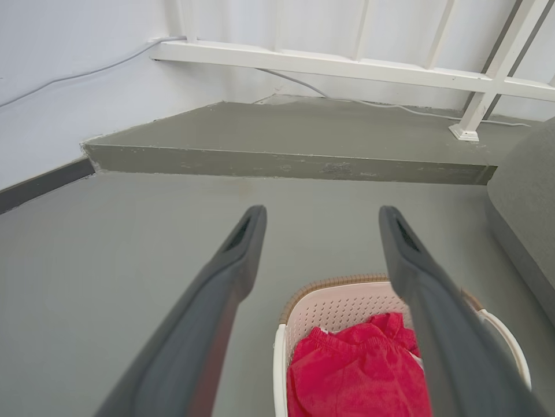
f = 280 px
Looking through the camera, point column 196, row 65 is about 728 mm away.
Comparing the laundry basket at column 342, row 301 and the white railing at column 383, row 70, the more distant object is the white railing.
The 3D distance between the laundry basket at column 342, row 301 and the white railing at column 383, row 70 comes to 555 mm.
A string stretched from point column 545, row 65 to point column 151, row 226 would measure 1216 mm.
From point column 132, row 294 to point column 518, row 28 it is 1012 mm.
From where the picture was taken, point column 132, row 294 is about 518 mm away.
